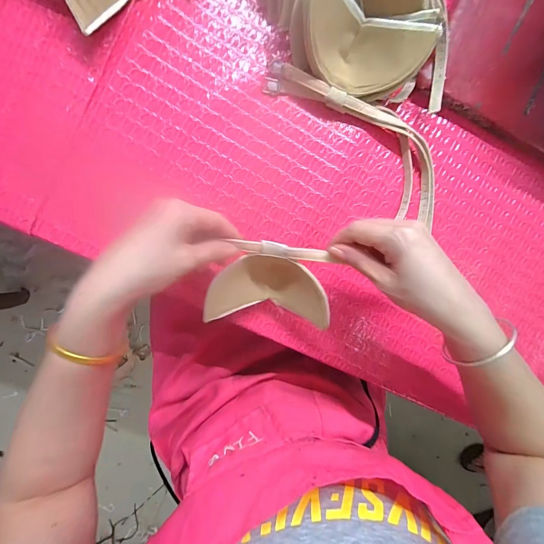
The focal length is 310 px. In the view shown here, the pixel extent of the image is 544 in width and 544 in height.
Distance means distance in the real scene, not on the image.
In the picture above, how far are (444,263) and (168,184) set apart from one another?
26.7cm

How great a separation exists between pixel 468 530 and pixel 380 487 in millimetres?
59

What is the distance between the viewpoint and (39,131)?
0.998ft

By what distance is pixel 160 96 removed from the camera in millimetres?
314

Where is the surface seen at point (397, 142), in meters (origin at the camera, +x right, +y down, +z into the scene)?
(0.139, -0.143, 0.340)

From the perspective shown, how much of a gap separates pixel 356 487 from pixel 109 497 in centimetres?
126.8

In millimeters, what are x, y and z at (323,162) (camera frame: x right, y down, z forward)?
(56, -118, 334)

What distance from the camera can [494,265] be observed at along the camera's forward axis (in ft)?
1.192

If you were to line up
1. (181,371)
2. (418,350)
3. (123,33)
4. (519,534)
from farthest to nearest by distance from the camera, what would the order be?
(181,371) > (418,350) > (123,33) > (519,534)

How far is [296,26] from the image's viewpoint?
289 mm

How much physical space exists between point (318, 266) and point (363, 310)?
0.244ft

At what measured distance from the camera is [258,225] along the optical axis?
33.4 cm

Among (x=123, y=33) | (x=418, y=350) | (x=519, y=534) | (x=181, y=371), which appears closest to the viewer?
(x=519, y=534)

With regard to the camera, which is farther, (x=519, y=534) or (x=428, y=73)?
(x=428, y=73)

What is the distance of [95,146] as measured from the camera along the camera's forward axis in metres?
0.312

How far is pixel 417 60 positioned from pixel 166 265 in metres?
0.298

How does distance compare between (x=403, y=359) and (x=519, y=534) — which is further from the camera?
(x=403, y=359)

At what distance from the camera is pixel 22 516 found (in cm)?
22.4

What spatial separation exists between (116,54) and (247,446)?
0.409m

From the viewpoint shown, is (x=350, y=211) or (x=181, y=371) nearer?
(x=350, y=211)

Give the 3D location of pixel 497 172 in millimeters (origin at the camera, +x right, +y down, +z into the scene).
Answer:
(262, -116, 357)

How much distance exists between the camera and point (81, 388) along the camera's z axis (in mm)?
237

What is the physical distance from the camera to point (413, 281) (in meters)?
0.225
